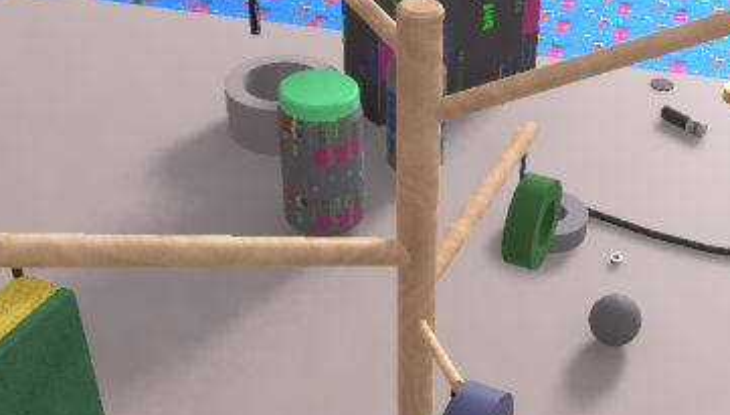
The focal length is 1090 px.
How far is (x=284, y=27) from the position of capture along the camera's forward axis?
1.246 meters

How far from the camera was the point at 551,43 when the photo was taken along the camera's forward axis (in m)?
2.919

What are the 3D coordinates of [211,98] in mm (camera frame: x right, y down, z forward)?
(-149, -107, 1117)

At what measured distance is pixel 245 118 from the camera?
101.8 centimetres

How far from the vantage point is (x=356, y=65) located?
1.064 meters

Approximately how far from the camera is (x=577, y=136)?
1054mm

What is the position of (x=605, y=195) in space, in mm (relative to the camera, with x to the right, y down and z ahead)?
(217, -12, 970)

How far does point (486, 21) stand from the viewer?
1.083 meters

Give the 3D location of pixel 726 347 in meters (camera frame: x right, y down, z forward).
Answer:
(0.275, 0.106, 0.800)

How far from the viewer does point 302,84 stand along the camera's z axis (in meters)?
0.879

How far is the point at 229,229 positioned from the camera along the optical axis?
3.069 feet

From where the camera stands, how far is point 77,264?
1.448ft
